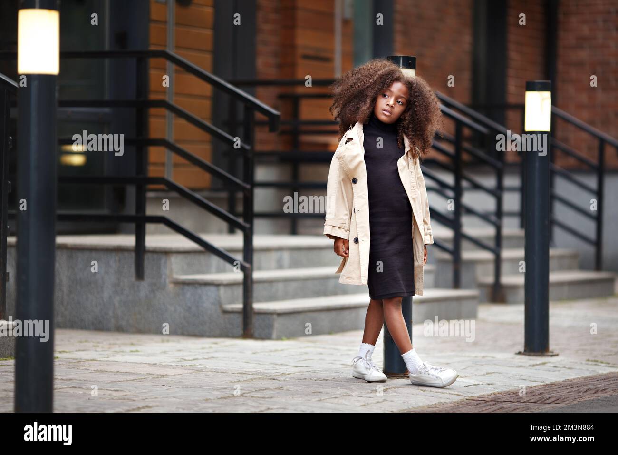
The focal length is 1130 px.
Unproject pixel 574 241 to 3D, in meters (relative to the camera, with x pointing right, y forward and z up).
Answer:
(3.30, 14.13, -0.17)

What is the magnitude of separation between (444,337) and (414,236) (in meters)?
2.41

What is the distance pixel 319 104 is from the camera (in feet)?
38.8

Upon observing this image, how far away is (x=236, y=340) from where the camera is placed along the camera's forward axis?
7828mm

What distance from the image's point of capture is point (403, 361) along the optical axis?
6.24 metres

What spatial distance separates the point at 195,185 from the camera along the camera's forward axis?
10375 millimetres

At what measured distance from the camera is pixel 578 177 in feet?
46.4

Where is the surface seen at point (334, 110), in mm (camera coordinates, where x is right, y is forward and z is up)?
(142, 6320, 653)

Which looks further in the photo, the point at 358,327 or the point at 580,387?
the point at 358,327

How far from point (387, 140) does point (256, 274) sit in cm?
279

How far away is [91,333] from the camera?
812cm

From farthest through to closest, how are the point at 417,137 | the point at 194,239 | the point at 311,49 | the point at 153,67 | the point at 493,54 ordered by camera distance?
the point at 493,54 → the point at 311,49 → the point at 153,67 → the point at 194,239 → the point at 417,137

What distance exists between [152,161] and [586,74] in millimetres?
7135

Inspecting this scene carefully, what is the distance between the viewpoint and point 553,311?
394 inches

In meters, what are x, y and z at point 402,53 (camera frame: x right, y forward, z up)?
(1.07, 12.98, 1.99)

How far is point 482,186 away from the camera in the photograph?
34.7ft

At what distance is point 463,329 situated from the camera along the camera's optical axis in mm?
8727

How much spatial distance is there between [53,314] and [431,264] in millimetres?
6166

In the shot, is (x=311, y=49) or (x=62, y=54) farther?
(x=311, y=49)

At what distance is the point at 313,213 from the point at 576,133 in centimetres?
587

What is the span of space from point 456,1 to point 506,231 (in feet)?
11.4

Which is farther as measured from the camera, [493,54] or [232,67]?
[493,54]
